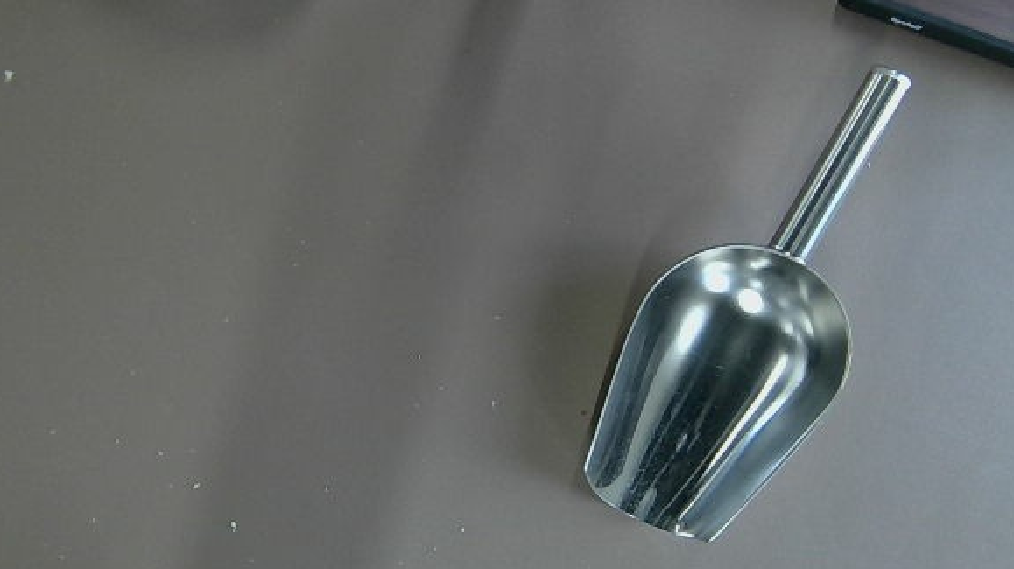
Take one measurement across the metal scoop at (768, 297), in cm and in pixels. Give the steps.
Real size ≈ 7.9 cm
Endpoints: (701, 252), (849, 351)
Size in the image = √((849 - 701)² + (351 - 252)²) = 178 px
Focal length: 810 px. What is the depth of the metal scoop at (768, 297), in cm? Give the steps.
Depth = focal length × real size / size in the image = 810 × 7.9 / 178 = 35.9 cm
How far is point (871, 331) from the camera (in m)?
0.41
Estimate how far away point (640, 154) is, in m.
0.41
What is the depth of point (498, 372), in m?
0.41
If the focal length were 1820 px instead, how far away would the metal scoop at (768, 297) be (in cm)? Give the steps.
Depth = focal length × real size / size in the image = 1820 × 7.9 / 178 = 80.8 cm
